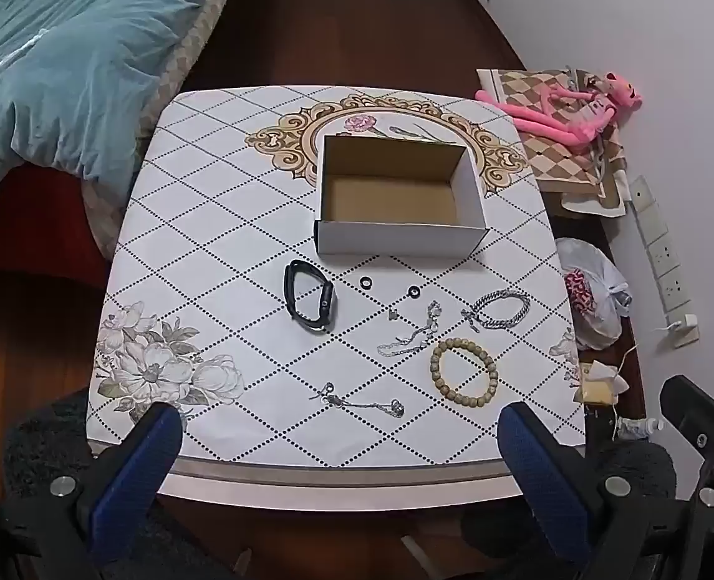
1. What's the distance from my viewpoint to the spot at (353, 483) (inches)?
Estimated at 13.2 in.
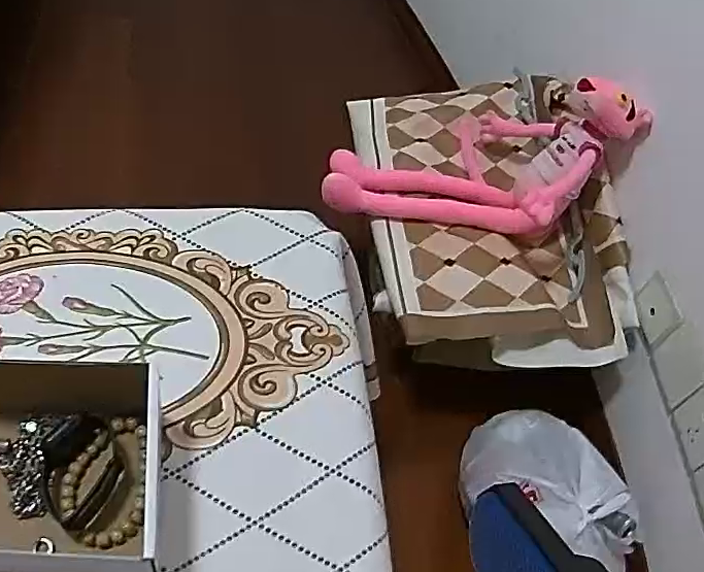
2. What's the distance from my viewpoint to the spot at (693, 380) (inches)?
Estimated at 28.8 in.
